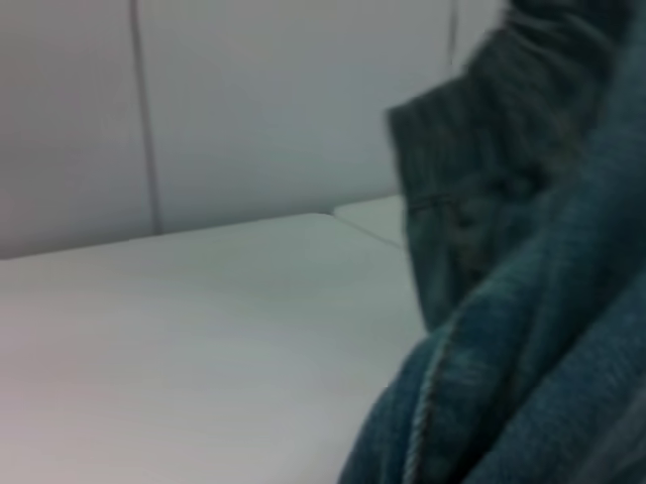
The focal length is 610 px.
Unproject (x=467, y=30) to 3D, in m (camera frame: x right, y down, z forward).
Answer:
(0.161, -0.248, 0.715)

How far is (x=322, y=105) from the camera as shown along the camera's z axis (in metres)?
0.641

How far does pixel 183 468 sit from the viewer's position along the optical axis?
295 mm

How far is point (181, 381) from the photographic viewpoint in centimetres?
36.3

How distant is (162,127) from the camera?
0.558m

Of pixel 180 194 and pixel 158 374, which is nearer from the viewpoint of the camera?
pixel 158 374

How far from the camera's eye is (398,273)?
0.532 m

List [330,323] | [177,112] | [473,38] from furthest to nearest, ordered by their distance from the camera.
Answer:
1. [473,38]
2. [177,112]
3. [330,323]

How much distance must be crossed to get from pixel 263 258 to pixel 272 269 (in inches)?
1.09

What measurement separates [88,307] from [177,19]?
0.843ft

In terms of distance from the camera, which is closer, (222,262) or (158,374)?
(158,374)

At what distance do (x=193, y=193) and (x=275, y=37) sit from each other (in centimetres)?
16.9

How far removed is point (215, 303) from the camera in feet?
1.517

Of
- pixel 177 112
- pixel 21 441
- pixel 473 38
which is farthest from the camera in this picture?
pixel 473 38

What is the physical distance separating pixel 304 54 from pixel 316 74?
2.4 cm

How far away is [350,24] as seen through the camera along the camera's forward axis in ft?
2.061

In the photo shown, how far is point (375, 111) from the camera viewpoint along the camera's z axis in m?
0.683

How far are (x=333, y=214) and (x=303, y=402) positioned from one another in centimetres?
35.8

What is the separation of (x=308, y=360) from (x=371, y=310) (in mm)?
88

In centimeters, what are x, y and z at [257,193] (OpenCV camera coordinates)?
(-7.5, -5.3, 63.8)

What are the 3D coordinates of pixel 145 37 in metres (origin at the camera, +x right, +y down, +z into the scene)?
(-0.155, -0.174, 0.522)

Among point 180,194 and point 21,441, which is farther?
point 180,194

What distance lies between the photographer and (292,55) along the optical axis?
23.76 inches
